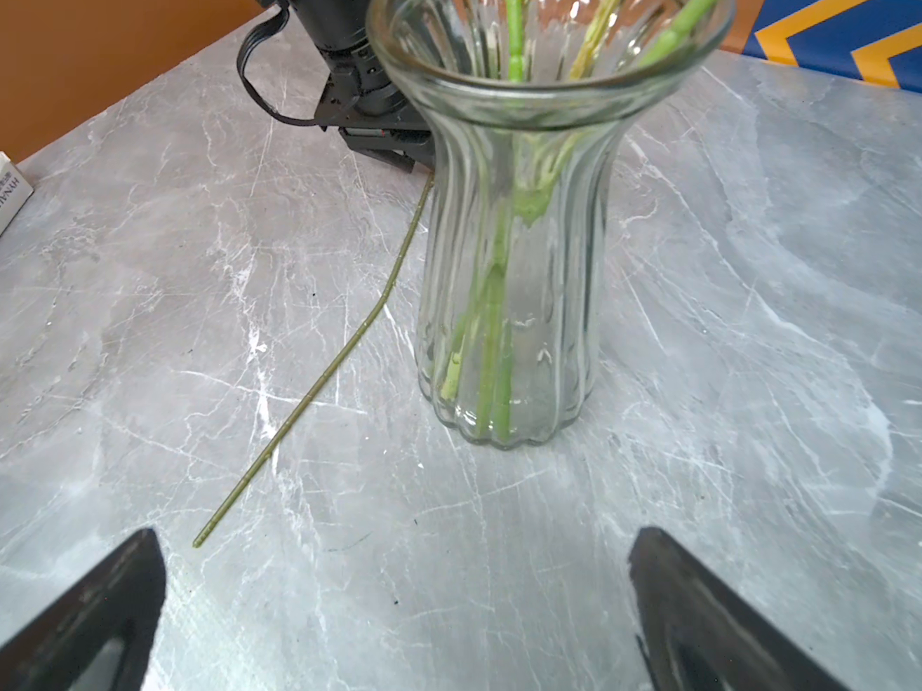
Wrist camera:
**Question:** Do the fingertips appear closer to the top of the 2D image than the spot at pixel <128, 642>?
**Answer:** yes

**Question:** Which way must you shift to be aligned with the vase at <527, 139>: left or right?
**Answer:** right

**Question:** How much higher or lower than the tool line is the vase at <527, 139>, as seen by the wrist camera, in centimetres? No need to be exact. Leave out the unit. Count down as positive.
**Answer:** -6

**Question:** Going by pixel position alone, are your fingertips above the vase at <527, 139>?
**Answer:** no

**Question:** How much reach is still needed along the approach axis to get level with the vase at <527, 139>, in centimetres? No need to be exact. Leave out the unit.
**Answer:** 6

